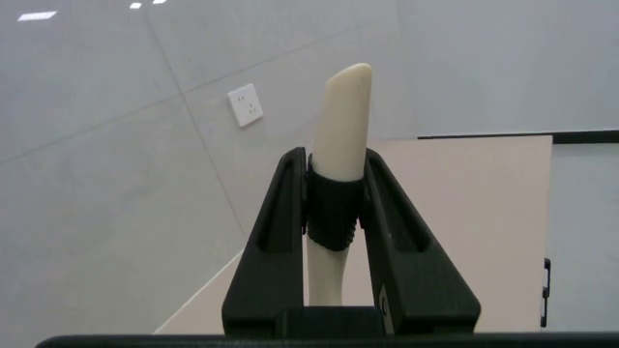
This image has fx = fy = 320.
| the surface at (434, 75) camera depth | 153.9 cm. |
| the surface at (319, 19) camera depth | 88.6 cm. |
| the surface at (534, 260) camera depth | 44.8 cm. |
